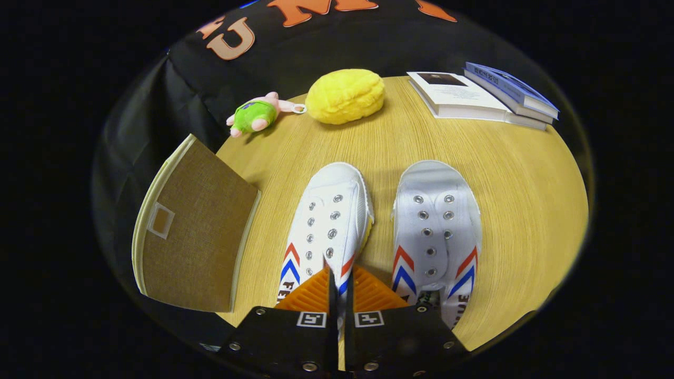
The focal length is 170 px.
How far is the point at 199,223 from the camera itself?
16.0cm

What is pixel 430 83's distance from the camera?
259 mm

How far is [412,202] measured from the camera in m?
0.140

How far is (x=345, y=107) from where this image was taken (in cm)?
24.9

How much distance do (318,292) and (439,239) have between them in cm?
9.8

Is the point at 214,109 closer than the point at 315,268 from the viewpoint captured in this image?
No

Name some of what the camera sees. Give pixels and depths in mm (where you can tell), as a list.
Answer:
- wooden table [516, 210]
- small green-and-pink toy [255, 115]: 365 mm
- yellow plush [345, 96]: 232 mm
- storage box [195, 231]

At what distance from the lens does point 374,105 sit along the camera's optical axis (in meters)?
0.258

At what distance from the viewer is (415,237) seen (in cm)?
12.3

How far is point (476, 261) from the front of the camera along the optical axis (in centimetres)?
9.2

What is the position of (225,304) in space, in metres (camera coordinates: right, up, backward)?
(-0.177, -0.189, -0.164)

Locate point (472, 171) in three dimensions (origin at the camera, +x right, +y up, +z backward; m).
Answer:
(0.166, 0.036, -0.172)

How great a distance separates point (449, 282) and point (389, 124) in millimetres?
280

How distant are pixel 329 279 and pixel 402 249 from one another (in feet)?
0.200

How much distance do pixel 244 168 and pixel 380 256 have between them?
1.223 feet

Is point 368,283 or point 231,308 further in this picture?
point 231,308

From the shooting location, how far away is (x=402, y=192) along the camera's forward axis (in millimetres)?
150

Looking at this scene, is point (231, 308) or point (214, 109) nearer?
point (231, 308)
